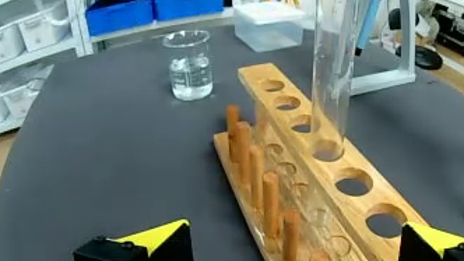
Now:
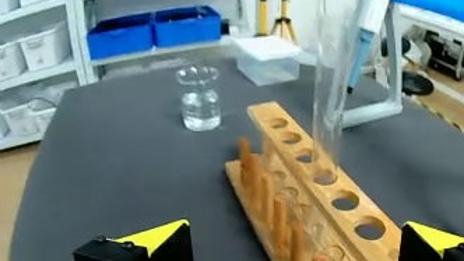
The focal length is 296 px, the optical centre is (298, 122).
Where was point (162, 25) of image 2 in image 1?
out of view
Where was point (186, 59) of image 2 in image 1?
[188, 33]
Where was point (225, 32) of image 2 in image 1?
[228, 5]
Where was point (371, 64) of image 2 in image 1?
[378, 38]
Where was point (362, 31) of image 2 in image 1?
out of view
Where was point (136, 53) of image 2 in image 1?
[136, 28]
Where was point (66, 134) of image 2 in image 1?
[50, 110]
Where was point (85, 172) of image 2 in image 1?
[65, 149]
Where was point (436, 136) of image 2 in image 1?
[454, 108]
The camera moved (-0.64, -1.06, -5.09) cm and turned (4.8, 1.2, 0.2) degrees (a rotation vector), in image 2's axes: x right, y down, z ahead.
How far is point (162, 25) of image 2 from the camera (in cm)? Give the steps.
Match in image 1: out of view, so can't triangulate
Depth by eye ≈ 151.2 cm
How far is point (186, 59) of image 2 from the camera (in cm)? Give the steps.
Match in image 1: (188, 33)
Lens distortion: too large to triangulate
Depth by eye ≈ 203.7 cm
